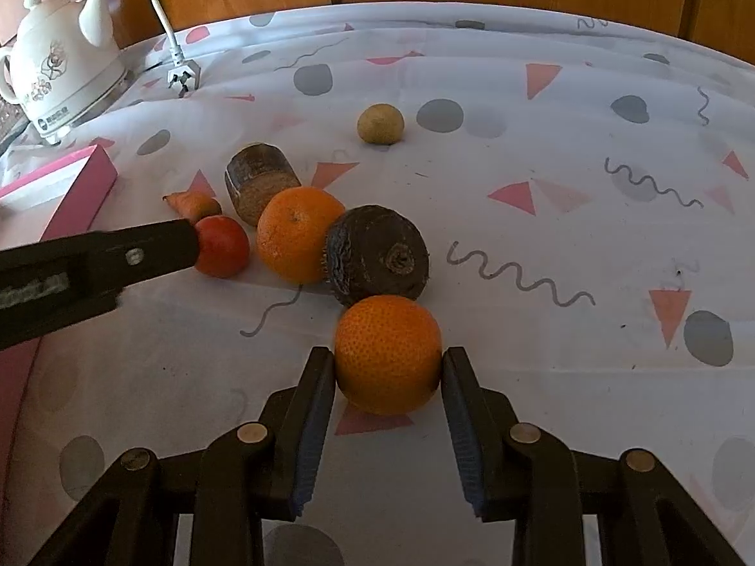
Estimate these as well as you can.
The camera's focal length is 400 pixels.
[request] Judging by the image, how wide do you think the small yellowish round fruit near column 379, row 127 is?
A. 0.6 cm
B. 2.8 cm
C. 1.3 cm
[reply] B
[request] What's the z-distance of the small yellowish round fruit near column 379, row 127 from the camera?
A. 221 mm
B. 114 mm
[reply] A
